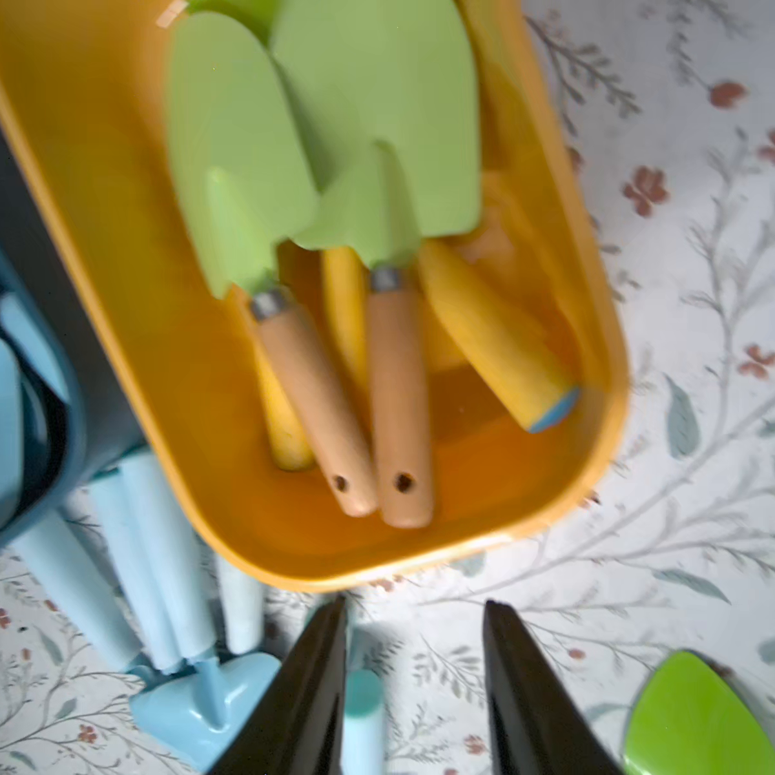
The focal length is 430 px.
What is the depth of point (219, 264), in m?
0.168
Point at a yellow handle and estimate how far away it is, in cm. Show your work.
Location: (509, 356)
Edge pixels: (422, 244), (559, 419)
Size in the image = sqrt((559 - 422)^2 + (419 - 244)^2) = 222 px
Actual size ≈ 7.9 cm
Depth = focal length * actual size / size in the image = 430 * 7.9 / 222 = 15.3 cm
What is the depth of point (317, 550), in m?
0.168
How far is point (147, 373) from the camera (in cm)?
16.0
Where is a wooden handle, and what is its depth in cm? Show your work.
Location: (397, 359)
Edge pixels: (371, 409), (428, 405)
Size in the image = sqrt((428 - 371)^2 + (409 - 405)^2) = 57 px
Actual size ≈ 2.1 cm
Depth = focal length * actual size / size in the image = 430 * 2.1 / 57 = 15.8 cm
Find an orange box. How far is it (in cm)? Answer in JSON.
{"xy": [70, 62], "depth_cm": 16.6}
